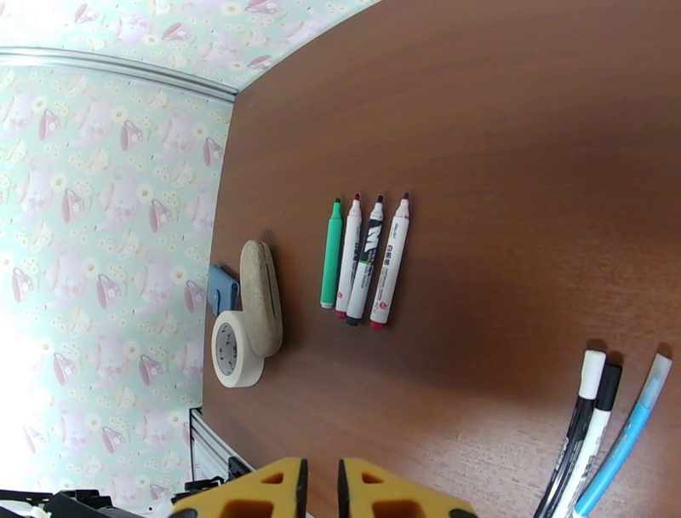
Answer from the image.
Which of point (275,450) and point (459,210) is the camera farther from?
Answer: Point (275,450)
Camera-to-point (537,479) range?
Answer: 21.3 centimeters
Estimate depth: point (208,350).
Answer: 67.4 centimeters
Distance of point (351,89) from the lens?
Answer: 40.5 centimeters
